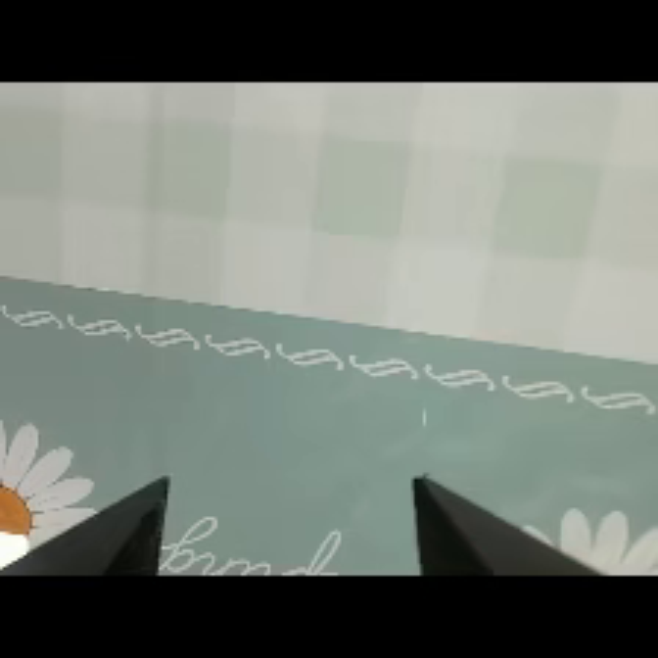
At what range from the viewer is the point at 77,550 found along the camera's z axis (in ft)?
0.467

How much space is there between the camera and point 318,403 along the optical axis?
12.97 inches

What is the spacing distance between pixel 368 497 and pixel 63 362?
0.170m

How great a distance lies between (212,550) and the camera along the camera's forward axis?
0.358 metres

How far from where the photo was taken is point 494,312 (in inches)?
12.04

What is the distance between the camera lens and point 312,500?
34.2 cm

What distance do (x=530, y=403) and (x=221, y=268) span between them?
15.8 cm

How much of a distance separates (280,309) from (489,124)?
12.1 cm

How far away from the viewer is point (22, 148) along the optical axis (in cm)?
31.8

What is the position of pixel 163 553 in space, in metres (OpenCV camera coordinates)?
(-0.066, 0.100, 0.363)

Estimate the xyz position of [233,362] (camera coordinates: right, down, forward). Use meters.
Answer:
(-0.026, -0.002, 0.331)

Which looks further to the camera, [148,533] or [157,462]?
[157,462]

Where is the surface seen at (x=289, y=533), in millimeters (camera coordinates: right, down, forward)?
(2, 86, 348)

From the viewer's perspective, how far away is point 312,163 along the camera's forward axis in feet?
0.985

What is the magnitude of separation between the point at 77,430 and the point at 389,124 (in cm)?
21.5

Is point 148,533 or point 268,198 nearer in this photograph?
point 148,533

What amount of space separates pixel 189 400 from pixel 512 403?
156 millimetres

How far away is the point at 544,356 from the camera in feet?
1.008

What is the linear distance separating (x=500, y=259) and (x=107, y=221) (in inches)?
7.21

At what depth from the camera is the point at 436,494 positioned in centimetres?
18.0

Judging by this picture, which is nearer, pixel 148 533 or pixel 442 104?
pixel 148 533
